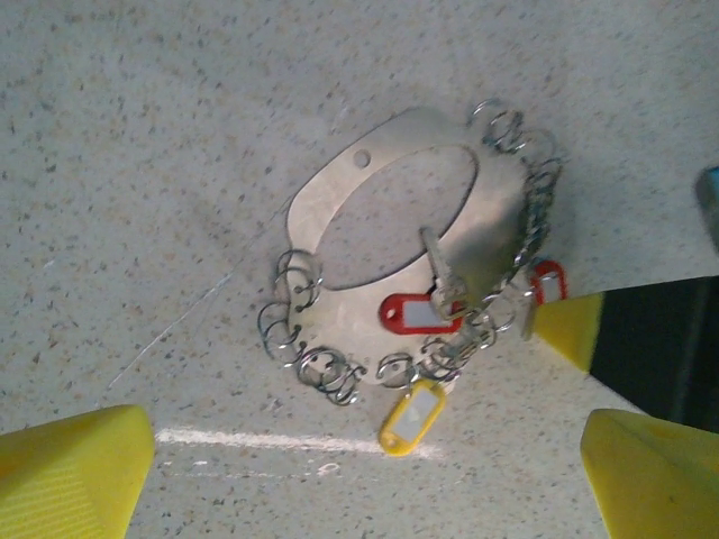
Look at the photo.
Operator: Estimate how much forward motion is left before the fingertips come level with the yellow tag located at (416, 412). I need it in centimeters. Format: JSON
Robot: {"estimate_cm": 11.8}
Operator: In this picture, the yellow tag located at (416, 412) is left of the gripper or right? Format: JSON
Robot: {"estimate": "right"}
